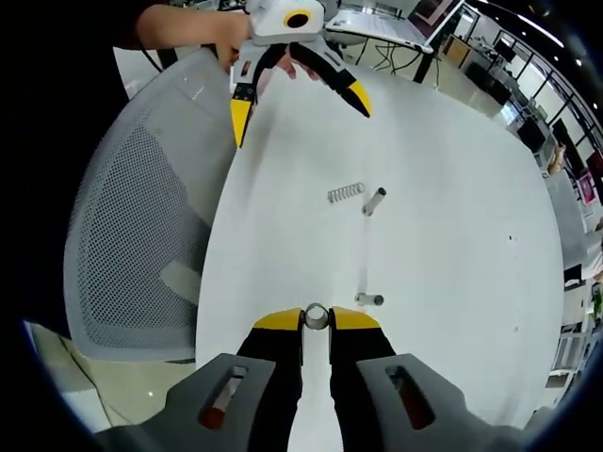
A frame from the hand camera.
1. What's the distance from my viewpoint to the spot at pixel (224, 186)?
0.271 m
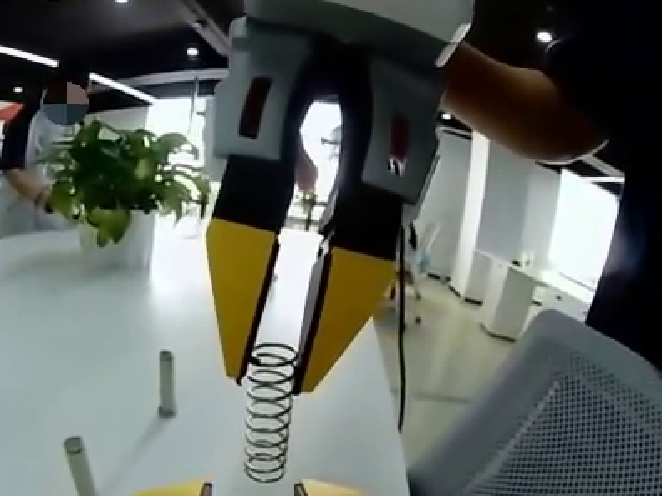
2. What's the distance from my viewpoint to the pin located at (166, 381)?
0.239 m
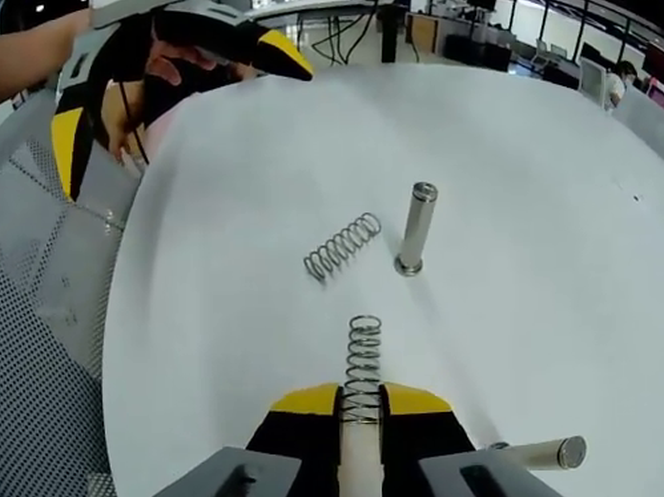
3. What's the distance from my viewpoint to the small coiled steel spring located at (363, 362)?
0.125 m
